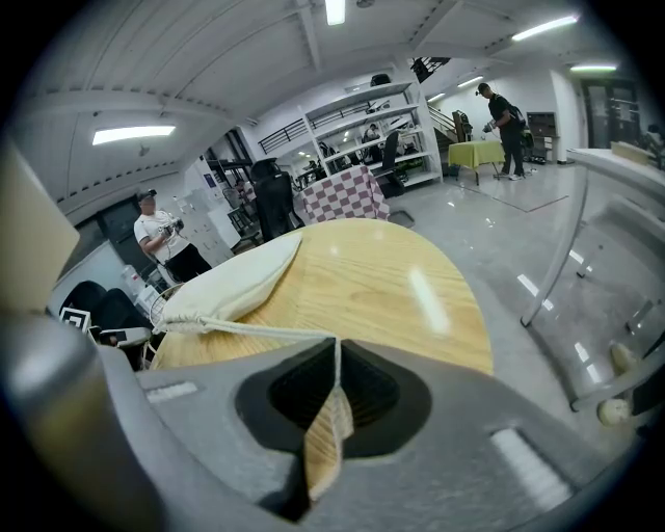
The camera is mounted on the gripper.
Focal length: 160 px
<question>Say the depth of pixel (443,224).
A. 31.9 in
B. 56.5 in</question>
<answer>B</answer>
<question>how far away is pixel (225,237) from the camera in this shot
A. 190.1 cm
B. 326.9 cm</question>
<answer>B</answer>
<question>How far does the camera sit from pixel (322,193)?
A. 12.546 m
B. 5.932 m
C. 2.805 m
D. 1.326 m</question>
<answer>D</answer>
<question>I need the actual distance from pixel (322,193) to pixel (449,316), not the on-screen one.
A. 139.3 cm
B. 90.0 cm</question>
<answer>A</answer>
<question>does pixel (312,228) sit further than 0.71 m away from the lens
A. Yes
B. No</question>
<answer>B</answer>
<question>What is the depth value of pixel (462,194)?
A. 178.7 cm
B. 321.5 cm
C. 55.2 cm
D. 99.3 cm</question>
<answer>A</answer>
